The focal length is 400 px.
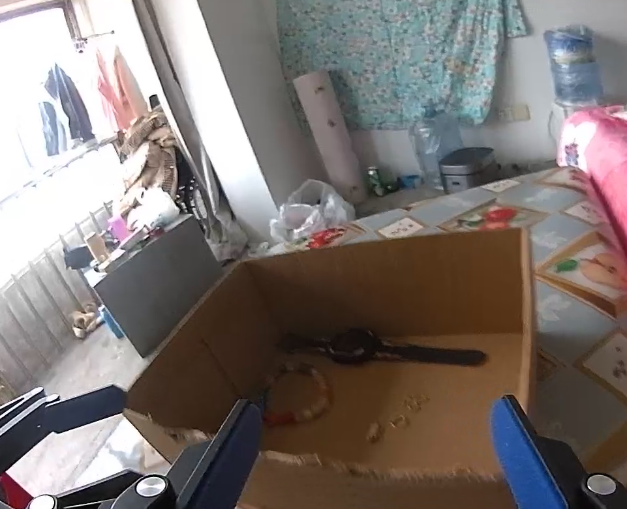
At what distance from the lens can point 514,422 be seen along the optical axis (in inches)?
3.36

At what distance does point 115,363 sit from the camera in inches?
67.10

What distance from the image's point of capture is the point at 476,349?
34.2cm

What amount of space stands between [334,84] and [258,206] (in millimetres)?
827

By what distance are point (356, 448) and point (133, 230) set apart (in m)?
1.775

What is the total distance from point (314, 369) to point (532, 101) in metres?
2.028

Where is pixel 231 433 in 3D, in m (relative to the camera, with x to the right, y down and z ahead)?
(-0.022, 0.043, 0.091)

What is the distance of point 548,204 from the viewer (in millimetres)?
520

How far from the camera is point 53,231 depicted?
2.260 m

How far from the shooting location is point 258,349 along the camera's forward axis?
443 millimetres

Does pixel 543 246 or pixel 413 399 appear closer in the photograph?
pixel 413 399

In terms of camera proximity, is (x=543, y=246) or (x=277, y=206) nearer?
(x=543, y=246)

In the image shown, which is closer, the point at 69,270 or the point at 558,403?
the point at 558,403

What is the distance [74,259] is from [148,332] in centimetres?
68.5

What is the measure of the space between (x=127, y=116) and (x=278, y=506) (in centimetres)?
266.5

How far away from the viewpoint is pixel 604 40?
55.73 inches

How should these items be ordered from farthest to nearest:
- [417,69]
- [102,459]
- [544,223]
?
1. [417,69]
2. [544,223]
3. [102,459]

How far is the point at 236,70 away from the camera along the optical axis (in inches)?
73.22

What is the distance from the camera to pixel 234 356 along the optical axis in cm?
41.1

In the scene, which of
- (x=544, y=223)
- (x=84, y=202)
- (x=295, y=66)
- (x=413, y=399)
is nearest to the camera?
(x=413, y=399)

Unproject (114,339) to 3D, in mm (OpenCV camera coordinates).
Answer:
(-1095, 420, 1952)

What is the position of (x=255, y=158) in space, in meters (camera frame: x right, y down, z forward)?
(-0.298, -0.485, 1.964)

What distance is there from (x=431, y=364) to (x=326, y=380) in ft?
0.348
